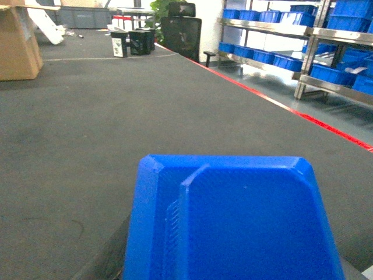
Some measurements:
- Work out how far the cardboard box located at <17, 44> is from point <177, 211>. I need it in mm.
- Approximately 1073 millimetres.
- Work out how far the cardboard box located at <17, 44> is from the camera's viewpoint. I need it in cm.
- Roughly 84.6 centimetres.
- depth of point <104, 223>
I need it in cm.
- Maybe 34.5 centimetres.
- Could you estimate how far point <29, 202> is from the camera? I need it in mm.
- Close to 371 millimetres.
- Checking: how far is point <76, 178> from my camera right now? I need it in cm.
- I'd say 42.7 centimetres.
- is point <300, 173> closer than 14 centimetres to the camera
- yep
